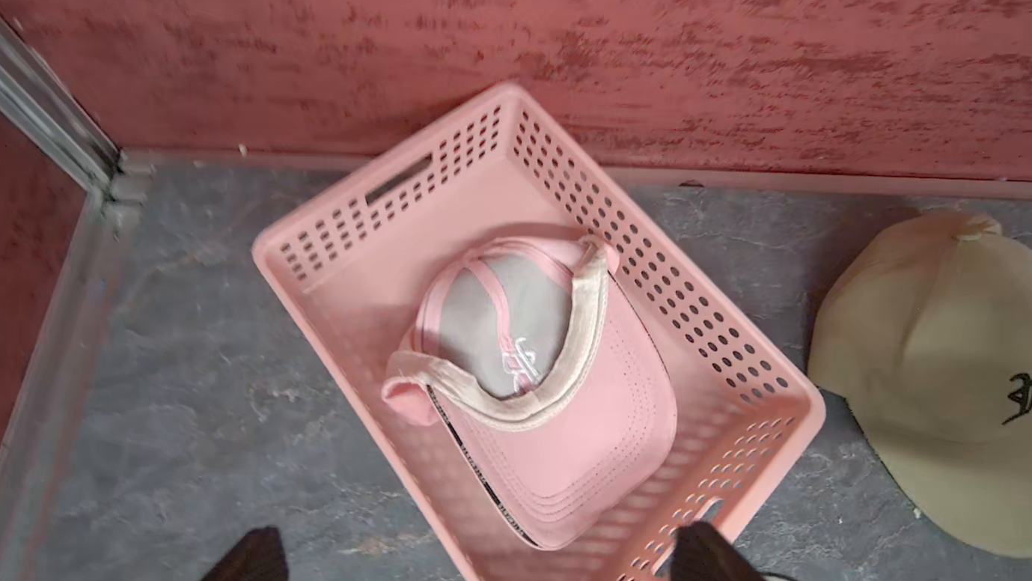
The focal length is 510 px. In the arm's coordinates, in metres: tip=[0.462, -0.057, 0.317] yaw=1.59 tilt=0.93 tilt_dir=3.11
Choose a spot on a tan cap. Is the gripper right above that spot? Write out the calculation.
Tan cap: pixel (932, 376)
Going straight down, the gripper lands at: (451, 537)
Offset right in the image ≈ 0.358 m
Offset up in the image ≈ 0.099 m
Image right, in the arm's axes = (cos(yaw), sin(yaw)) = (cos(1.59), sin(1.59)) = (-0.019, 1.000)
Image up, in the arm's axes = (-sin(yaw), cos(yaw)) = (-1.000, -0.019)
Move = offset right * image right + offset up * image up = 0.358 * (-0.019, 1.000) + 0.099 * (-1.000, -0.019) = (-0.106, 0.356) m
Target = tip + move = (0.462, -0.057) + (-0.106, 0.356) = (0.356, 0.299) m
Distance to move = sqrt((-0.106)^2 + 0.356^2) = 0.371 m
Lined up (within 0.02 m)? 0.371 >= 0.02, so no
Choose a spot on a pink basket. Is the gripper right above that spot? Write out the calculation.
Pink basket: pixel (809, 409)
Going straight down, the gripper lands at: (451, 537)
Offset right in the image ≈ 0.239 m
Offset up in the image ≈ 0.071 m
Image right, in the arm's axes = (cos(yaw), sin(yaw)) = (cos(1.59), sin(1.59)) = (-0.019, 1.000)
Image up, in the arm's axes = (-sin(yaw), cos(yaw)) = (-1.000, -0.019)
Move = offset right * image right + offset up * image up = 0.239 * (-0.019, 1.000) + 0.071 * (-1.000, -0.019) = (-0.076, 0.238) m
Target = tip + move = (0.462, -0.057) + (-0.076, 0.238) = (0.386, 0.181) m
Distance to move = sqrt((-0.076)^2 + 0.238^2) = 0.250 m
Lined up (within 0.02 m)? 0.250 >= 0.02, so no
